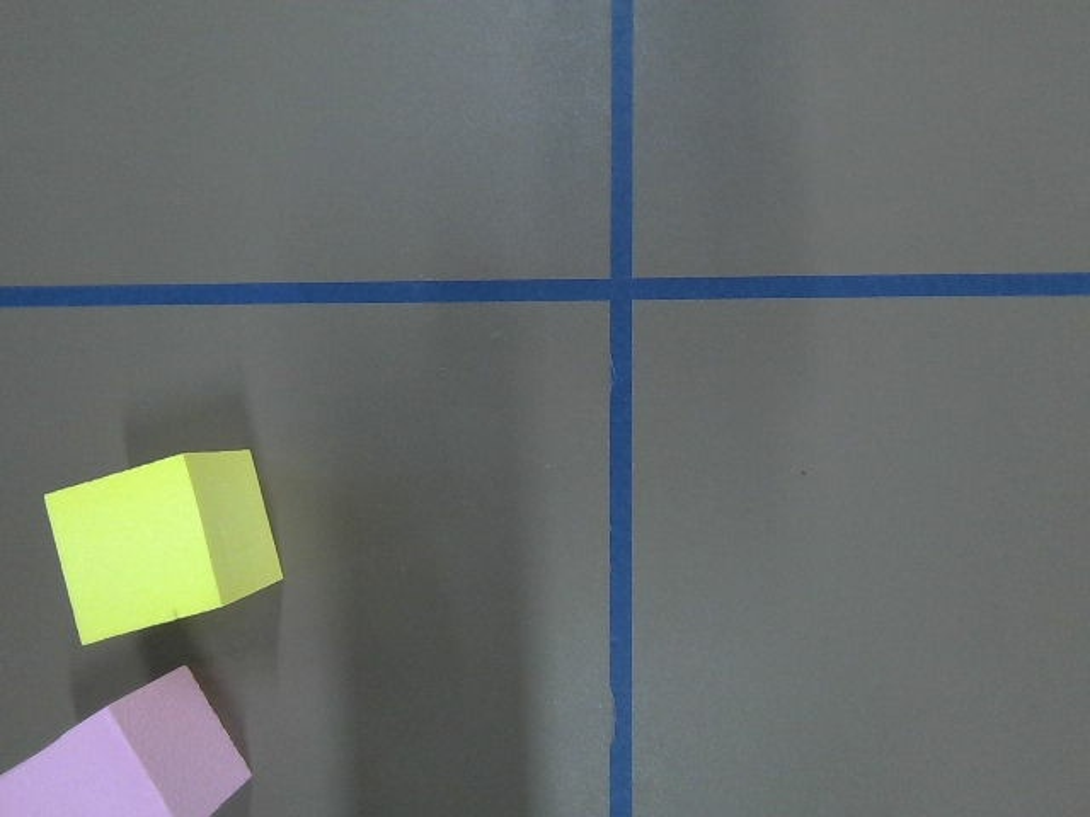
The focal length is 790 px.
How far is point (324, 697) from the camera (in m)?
0.364
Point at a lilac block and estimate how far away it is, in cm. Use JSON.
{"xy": [154, 756], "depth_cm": 31.5}
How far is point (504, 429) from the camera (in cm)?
36.1
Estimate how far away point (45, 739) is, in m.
0.373
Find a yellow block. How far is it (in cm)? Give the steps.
Pixel: (164, 540)
Edges: (143, 466), (184, 615)
Span in the image = sqrt((184 - 143)^2 + (615 - 466)^2) = 155 px
Actual span ≈ 6.1 cm
Depth = focal length * actual span / span in the image = 790 * 6.1 / 155 = 31.1 cm
